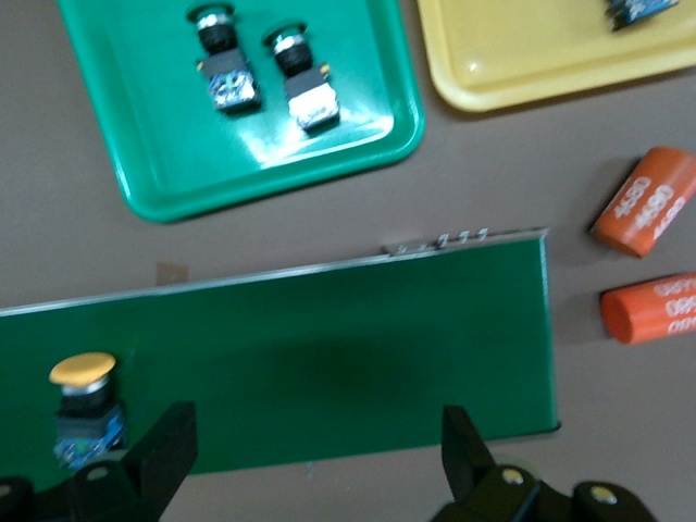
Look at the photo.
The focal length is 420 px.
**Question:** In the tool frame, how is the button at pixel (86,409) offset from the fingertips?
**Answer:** left: 0.181 metres; down: 0.063 metres; forward: 0.136 metres

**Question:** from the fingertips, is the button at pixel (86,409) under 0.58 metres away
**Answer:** yep

